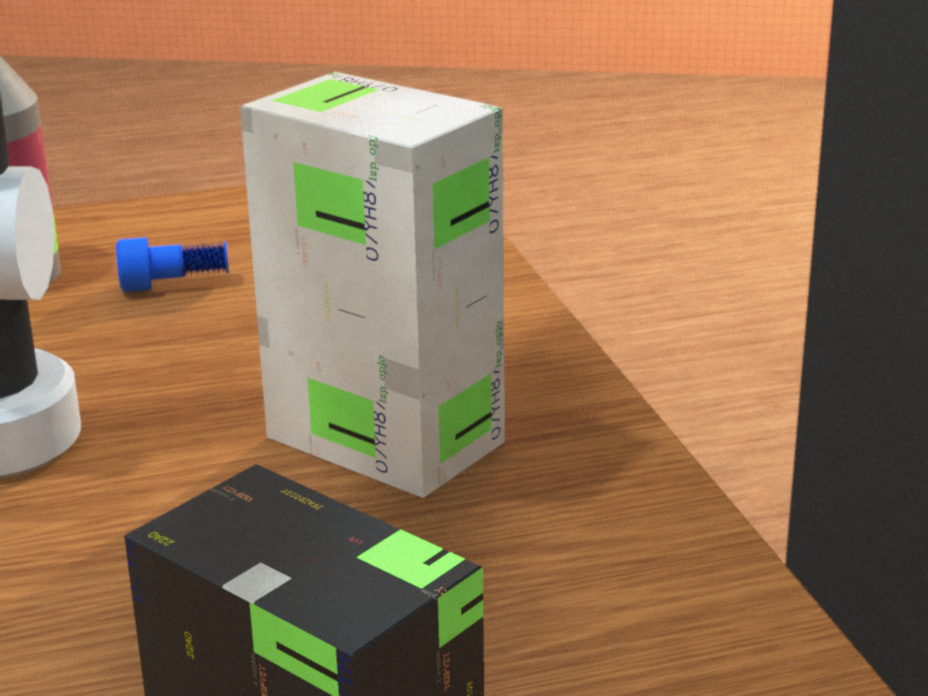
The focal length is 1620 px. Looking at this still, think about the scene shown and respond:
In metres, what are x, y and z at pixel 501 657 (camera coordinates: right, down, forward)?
(0.015, 0.121, 0.634)

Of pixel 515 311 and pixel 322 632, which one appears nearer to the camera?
pixel 322 632

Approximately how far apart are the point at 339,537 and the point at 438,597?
5.0cm

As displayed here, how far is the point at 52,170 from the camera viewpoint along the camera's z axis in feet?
9.70

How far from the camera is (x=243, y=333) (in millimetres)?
902

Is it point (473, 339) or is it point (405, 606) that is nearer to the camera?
point (405, 606)

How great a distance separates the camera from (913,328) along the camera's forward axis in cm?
114.9

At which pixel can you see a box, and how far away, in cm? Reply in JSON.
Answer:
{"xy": [379, 275], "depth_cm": 70.5}

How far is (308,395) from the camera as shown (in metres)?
0.76

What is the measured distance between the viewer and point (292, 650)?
531 millimetres

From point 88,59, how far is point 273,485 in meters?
3.18

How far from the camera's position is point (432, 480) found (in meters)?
0.74

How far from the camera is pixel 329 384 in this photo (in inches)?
29.59

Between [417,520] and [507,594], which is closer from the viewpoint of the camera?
[507,594]

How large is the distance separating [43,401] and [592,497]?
0.856 feet

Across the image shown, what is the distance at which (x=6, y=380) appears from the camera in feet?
2.49

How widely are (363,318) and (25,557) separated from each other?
18.0 cm

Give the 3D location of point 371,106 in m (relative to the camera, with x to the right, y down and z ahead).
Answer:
(-0.041, -0.106, 0.715)
